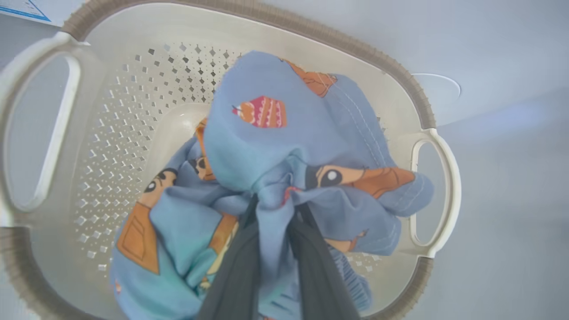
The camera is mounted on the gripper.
- the depth at the spot at (474, 230), in millimeters? Number only.
= 366
- Find the depth of the spot at (210, 34). I need it in millimeters. Number only.
= 177
- From where this photo was taken, how far away is the spot at (502, 86), in millimeters? Number only.
= 230
- Tell me how far into the scene the spot at (454, 278) sits, measured from the camera. I need it in millimeters. Number only.
= 339
- What's the spatial distance between the spot at (474, 230) and the spot at (502, 86), in millimeters? Number only.
= 264
